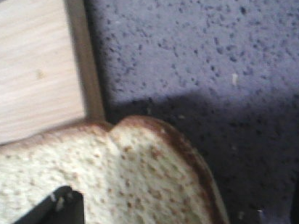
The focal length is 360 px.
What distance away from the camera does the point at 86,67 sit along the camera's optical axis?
0.18 metres

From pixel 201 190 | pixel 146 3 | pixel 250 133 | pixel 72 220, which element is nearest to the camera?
pixel 72 220

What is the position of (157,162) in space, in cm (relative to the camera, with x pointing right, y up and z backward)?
(0.3, -2.0, -14.1)

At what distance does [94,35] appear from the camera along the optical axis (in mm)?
190

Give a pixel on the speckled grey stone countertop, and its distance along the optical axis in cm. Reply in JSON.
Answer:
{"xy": [252, 40], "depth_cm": 15.4}

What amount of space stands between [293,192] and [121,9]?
119 millimetres

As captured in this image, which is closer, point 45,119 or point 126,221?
point 126,221

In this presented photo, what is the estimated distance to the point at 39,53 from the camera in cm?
18.4

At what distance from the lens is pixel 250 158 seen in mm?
156

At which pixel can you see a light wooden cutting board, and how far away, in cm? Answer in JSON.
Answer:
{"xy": [11, 69], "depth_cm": 19.4}

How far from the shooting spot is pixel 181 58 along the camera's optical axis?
169 millimetres

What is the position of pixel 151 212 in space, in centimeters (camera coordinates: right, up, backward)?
(0.1, -4.0, -14.4)

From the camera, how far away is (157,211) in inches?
5.61

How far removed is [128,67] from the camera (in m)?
0.18

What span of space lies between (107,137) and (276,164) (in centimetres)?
7.3

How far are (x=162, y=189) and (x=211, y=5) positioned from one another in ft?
0.28

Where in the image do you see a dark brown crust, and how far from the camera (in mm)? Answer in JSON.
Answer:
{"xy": [209, 190], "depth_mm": 136}

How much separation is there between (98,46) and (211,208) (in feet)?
0.34

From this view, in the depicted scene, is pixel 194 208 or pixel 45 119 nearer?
pixel 194 208

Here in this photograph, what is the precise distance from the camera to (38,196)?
16.7 centimetres
